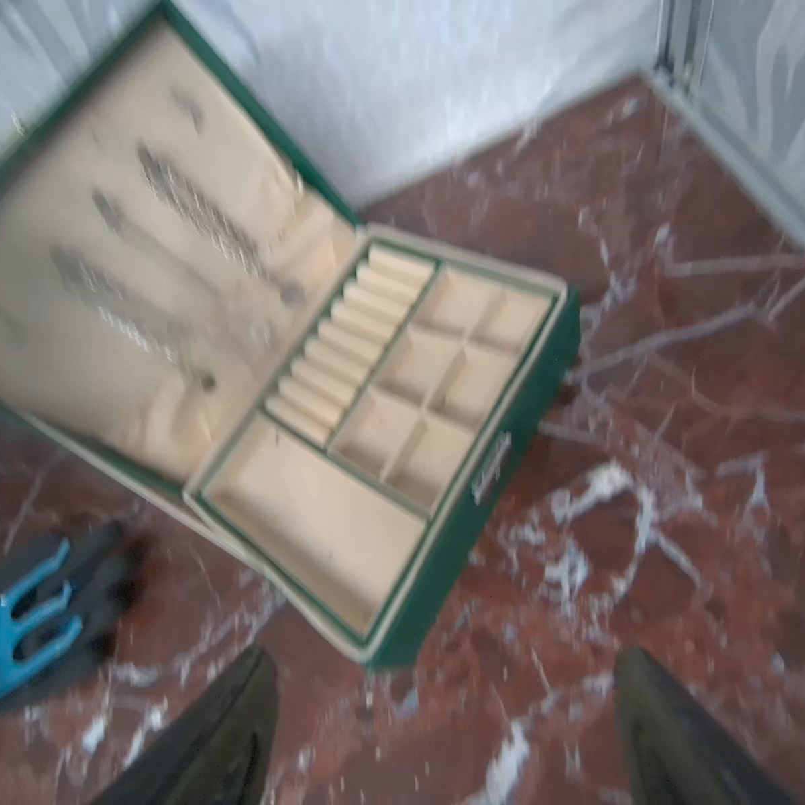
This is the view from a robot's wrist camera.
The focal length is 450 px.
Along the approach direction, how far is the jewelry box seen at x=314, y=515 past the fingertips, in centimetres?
16.5

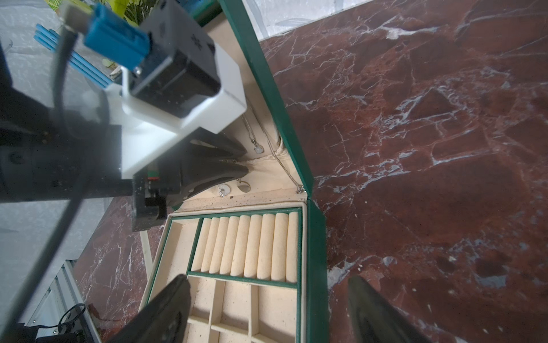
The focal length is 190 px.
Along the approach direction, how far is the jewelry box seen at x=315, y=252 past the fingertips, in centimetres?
7.6

